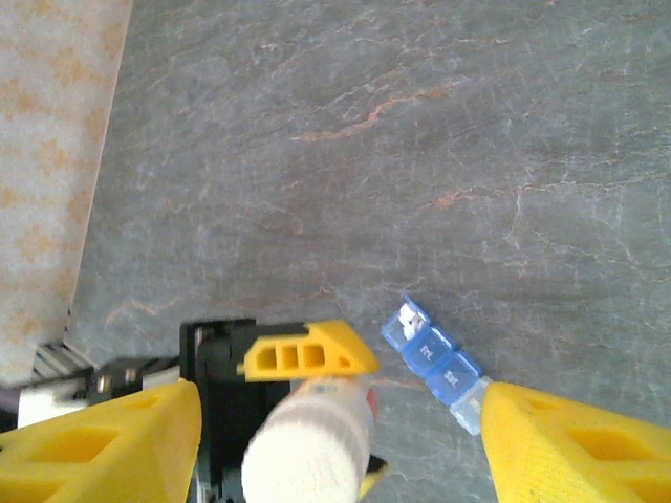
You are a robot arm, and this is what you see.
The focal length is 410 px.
Would the hand remain short of the bottle at x=308, y=455 following a 35 millimeters forward move along its axis?
Answer: No.
is the bottle at x=308, y=455 more right than the gripper fingers
Answer: No.
